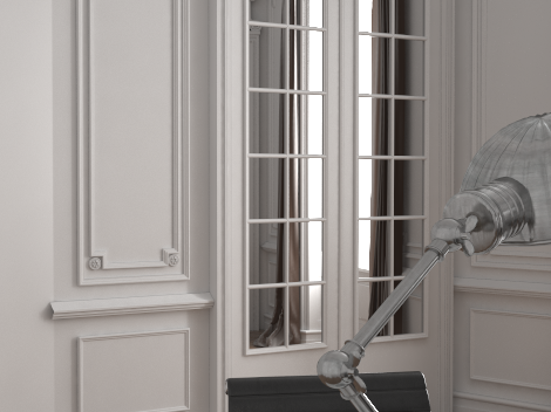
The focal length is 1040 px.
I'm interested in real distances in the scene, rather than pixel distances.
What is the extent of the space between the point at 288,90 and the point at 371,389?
3119mm

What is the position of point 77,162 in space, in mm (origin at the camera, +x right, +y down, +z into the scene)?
(-917, -204, 4763)

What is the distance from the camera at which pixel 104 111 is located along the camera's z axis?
4848 mm

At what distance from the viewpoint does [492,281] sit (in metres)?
5.90

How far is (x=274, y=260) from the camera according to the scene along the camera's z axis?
17.5ft

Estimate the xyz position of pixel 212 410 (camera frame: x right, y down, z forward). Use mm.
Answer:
(-315, 1023, 5163)

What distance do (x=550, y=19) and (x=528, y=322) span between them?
1.65 metres

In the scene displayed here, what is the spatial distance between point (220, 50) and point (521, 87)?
1.76 meters

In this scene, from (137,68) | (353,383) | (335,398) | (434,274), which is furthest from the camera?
(434,274)

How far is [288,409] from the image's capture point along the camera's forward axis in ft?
7.67

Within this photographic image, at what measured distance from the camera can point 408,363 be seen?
5841mm

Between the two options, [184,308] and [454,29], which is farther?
[454,29]

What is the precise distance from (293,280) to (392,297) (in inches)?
174

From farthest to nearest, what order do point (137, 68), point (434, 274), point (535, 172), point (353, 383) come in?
point (434, 274), point (137, 68), point (535, 172), point (353, 383)

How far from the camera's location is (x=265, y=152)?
5.29m

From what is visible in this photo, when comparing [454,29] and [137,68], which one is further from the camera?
[454,29]

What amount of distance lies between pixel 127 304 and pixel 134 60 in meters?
1.17

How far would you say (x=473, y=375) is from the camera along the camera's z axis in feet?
19.7

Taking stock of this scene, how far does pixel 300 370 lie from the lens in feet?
17.8

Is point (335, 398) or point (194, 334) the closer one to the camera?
point (335, 398)

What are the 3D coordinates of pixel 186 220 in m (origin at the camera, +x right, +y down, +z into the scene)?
(-0.44, 0.07, 5.09)

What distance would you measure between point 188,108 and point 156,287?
0.89 meters

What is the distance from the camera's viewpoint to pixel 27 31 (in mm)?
4592
